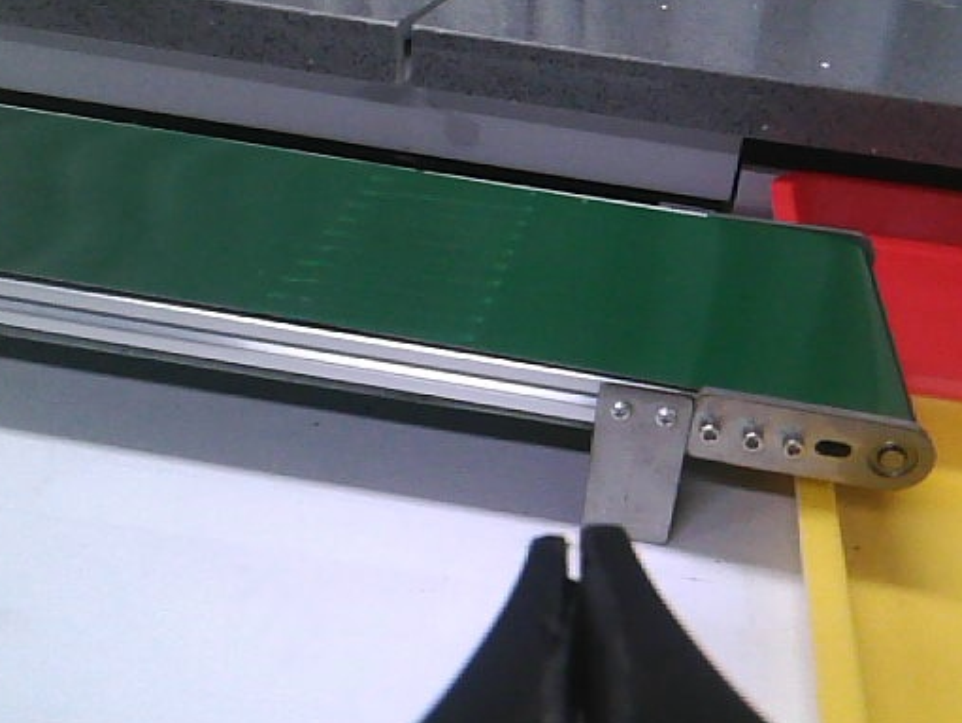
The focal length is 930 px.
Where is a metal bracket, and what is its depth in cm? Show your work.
Position in the image: (644, 423)
Edges: (591, 456), (681, 469)
Size in the image = sqrt((681 - 591)^2 + (469 - 456)^2) = 91 px
Physical size: about 3.2 cm
Distance = focal length * physical size / size in the image = 930 * 3.2 / 91 = 32.7 cm
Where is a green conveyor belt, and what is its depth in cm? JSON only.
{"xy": [551, 278], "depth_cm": 37.7}
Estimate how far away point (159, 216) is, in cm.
38.9
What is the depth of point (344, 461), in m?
0.375
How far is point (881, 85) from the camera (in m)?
0.573
